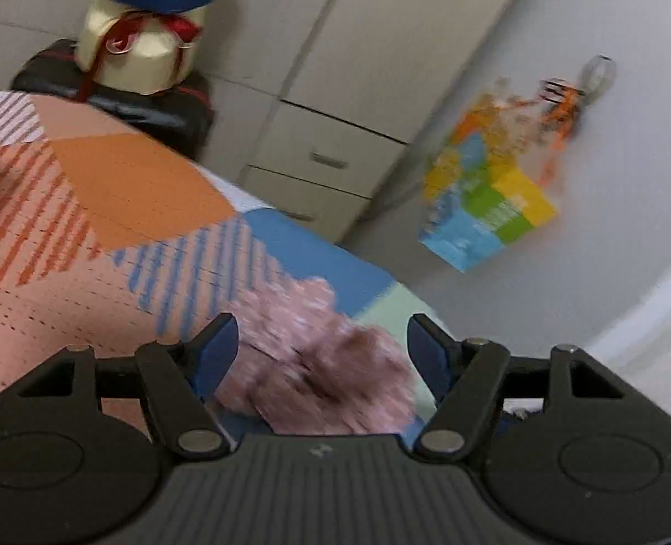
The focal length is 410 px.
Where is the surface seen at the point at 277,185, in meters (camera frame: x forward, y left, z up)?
(1.008, 0.144, 0.216)

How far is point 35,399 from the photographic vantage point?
0.208ft

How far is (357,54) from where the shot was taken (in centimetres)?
76.6

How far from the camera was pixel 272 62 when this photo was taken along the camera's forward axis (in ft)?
2.446

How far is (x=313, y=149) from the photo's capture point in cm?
94.1

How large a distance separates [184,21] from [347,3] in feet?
1.154

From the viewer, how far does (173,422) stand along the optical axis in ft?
0.225

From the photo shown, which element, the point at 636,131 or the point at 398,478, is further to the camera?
the point at 636,131

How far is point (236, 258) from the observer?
0.928 ft

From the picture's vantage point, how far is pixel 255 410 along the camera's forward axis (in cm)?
19.1

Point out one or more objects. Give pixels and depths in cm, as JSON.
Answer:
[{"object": "pink scrunchie", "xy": [314, 359], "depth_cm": 19.8}]

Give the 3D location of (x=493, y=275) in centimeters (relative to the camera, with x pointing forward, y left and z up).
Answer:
(67.6, -27.1, -1.0)

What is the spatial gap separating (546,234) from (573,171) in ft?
0.358

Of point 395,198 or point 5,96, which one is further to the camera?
point 395,198

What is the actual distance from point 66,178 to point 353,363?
223 mm

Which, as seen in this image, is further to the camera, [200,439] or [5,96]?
[5,96]

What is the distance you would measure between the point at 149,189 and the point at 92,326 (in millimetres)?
127

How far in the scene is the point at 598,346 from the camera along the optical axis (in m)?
0.484
